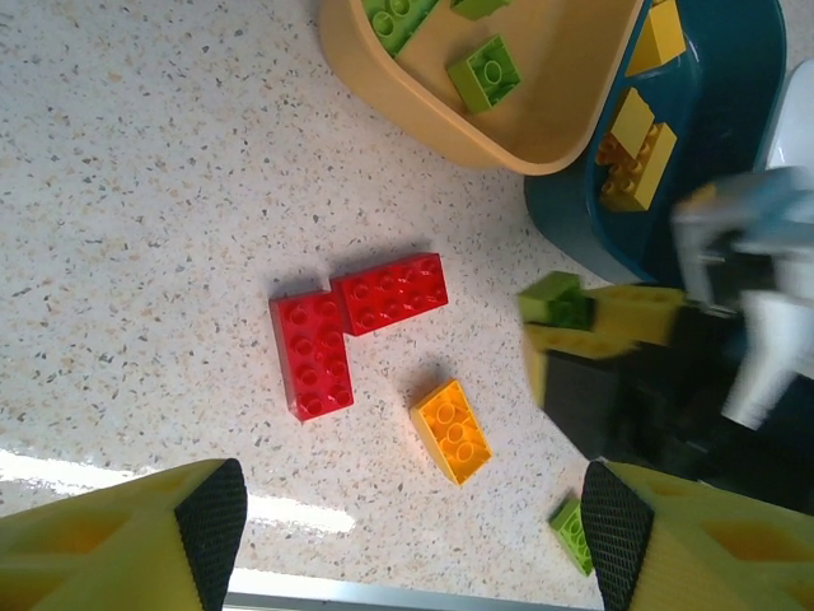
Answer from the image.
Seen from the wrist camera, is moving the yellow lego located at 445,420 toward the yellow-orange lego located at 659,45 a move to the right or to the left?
right
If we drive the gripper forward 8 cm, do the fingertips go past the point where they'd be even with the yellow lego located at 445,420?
No.
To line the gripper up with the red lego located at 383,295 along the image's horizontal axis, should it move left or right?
left
